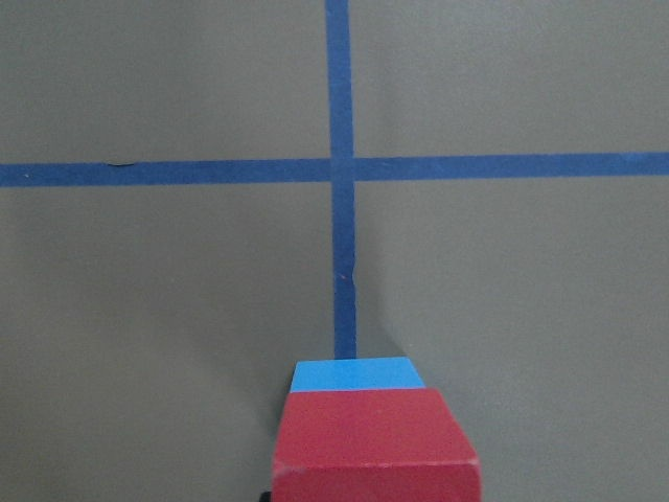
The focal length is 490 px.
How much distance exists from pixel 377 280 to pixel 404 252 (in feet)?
0.056

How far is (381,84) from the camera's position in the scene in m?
0.208

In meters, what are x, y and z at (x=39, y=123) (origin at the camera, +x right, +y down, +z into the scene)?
(-0.128, -0.056, 0.209)

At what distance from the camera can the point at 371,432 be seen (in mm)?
134

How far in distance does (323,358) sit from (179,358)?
0.212 ft

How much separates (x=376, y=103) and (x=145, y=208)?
0.110m

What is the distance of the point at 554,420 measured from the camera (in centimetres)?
22.0

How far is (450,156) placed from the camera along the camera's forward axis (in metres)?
0.211

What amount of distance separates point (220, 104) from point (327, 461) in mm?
153

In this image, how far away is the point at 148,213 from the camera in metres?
0.212

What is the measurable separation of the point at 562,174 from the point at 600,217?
0.083ft

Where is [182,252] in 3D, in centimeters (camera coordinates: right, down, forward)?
(-6.7, 0.0, 21.3)

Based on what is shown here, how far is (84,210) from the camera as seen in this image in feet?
0.695

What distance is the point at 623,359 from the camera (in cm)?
21.8

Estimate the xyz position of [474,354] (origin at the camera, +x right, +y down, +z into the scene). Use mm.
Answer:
(62, 45, 217)

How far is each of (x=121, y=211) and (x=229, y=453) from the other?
0.118 meters

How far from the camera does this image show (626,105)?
0.209 m

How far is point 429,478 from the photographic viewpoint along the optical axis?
119 millimetres
